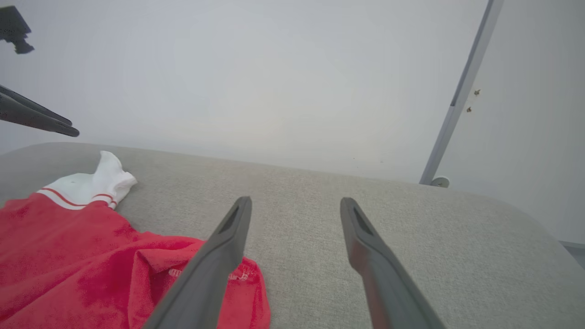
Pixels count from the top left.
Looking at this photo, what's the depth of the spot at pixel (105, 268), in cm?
19
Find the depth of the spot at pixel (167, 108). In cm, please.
57
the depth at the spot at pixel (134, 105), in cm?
58
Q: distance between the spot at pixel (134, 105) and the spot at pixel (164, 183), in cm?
37
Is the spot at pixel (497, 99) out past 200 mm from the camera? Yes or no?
yes
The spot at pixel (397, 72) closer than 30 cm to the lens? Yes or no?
no
